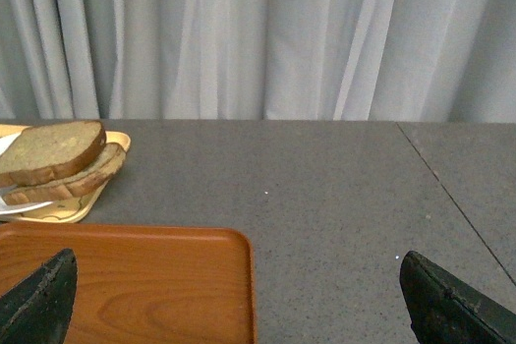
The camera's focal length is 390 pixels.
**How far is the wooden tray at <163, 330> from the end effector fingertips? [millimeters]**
About 278 mm.

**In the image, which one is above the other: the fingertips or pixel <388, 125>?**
Pixel <388, 125>.

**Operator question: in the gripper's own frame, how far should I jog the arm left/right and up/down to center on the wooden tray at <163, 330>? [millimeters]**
Left 47 mm / down 226 mm.

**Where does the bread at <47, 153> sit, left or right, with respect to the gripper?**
Left.

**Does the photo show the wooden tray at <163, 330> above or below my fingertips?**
Below.

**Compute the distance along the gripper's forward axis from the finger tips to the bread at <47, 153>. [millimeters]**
About 341 mm.

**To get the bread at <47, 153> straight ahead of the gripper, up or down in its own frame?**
Down.

